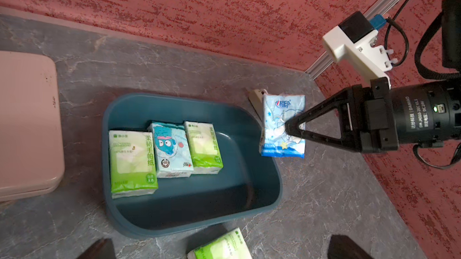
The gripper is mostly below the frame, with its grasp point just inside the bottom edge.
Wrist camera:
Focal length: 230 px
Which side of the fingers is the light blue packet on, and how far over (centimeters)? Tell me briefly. 6.9cm right or so.
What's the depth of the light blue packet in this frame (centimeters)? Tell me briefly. Looks like 28.1cm.
